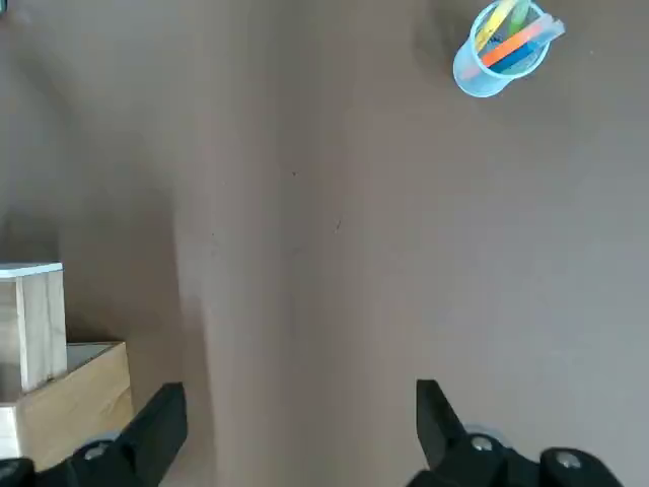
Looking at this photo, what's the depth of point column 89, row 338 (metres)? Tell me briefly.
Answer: Point column 89, row 338 is at a depth of 0.635 meters.
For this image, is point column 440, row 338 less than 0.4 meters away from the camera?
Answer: nope
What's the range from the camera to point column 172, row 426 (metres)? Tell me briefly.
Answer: The depth of point column 172, row 426 is 0.128 meters.
